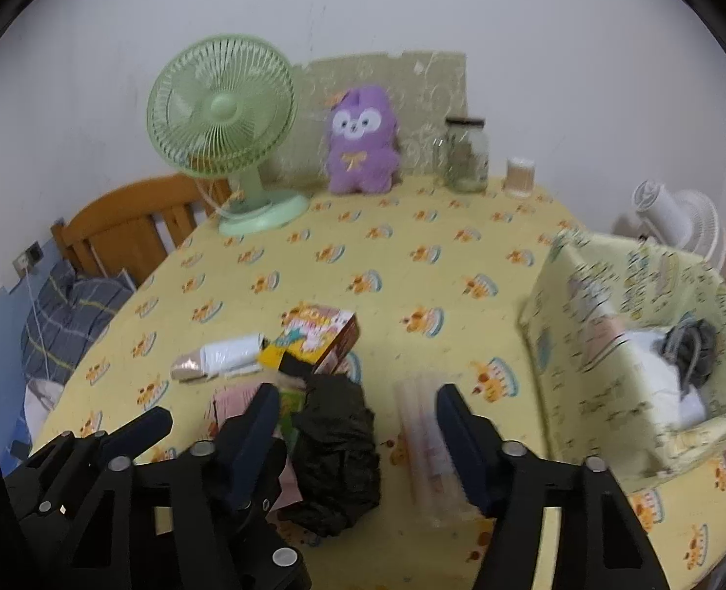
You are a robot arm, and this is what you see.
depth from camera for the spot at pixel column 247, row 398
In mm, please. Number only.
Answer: 179
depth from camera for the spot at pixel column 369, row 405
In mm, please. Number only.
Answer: 199
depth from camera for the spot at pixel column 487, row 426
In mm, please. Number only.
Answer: 84
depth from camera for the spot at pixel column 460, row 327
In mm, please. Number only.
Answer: 249
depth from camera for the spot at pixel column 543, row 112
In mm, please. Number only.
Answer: 467
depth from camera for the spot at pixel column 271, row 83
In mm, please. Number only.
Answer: 322
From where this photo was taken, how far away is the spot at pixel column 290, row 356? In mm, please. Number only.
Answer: 210
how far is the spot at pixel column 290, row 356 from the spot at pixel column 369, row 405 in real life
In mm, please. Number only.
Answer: 67
